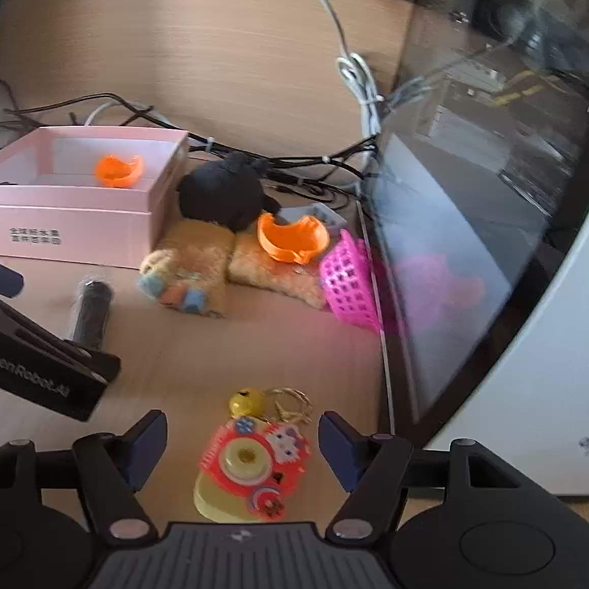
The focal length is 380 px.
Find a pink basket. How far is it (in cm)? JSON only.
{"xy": [352, 285], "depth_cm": 24.9}
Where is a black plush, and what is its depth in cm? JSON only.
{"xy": [222, 196], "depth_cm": 30.3}
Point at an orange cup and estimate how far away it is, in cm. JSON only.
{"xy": [289, 237], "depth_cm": 30.4}
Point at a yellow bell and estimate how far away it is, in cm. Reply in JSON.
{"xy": [246, 399], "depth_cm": 20.2}
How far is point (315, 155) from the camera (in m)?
0.47
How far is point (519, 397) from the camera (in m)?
0.12
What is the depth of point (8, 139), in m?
0.49
